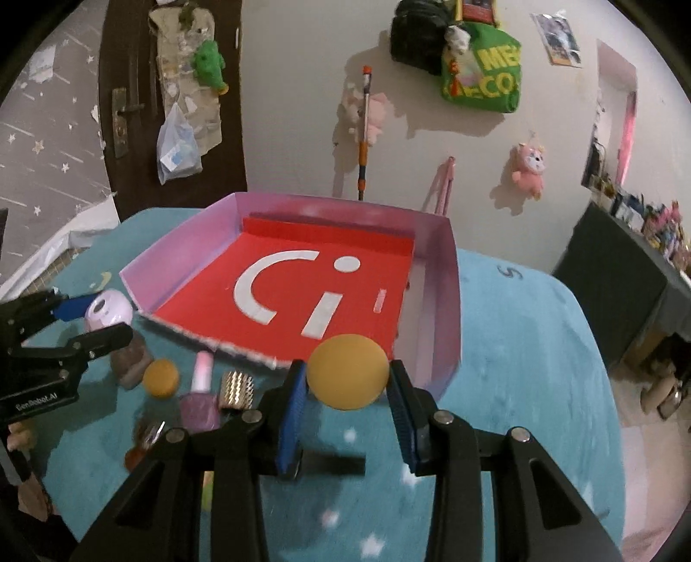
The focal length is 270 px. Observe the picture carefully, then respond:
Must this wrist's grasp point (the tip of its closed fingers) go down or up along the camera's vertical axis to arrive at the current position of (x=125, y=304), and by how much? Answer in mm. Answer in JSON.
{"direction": "up", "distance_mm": 33}

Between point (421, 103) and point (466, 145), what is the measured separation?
268 mm

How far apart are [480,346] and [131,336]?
0.992 feet

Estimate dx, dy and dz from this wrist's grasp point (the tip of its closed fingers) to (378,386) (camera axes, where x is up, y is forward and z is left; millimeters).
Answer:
(-2, -15, -14)

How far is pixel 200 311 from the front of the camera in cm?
25.9

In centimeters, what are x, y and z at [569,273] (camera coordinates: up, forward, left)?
(13.4, 99.5, -115.0)

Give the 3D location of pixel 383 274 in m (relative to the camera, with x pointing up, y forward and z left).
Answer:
(0.030, 0.310, -0.044)

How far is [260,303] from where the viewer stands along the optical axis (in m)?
0.274

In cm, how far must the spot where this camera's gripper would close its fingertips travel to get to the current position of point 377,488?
9.2

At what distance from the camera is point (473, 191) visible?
1.057 meters

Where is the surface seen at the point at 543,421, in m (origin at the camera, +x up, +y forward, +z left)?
(-0.108, 0.168, -0.176)

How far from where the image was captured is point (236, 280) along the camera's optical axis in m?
0.302

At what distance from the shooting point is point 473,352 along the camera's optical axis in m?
0.231

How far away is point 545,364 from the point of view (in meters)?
0.215

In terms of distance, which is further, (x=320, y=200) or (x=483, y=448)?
(x=320, y=200)

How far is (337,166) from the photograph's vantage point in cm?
116.9

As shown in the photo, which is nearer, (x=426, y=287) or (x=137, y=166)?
(x=426, y=287)

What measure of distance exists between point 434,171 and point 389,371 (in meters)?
1.189

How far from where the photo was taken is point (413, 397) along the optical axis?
0.086 m

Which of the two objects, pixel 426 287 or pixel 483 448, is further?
pixel 426 287

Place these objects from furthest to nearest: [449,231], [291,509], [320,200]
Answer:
[320,200] → [449,231] → [291,509]

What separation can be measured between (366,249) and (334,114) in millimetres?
1025

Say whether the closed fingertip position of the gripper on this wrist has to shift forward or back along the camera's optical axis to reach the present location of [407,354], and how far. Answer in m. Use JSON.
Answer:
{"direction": "forward", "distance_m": 0.100}

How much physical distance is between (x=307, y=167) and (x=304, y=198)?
1033mm

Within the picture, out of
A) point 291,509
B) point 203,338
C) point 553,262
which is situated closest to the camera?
point 291,509

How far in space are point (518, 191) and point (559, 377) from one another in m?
1.133

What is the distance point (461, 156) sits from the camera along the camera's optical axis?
970mm
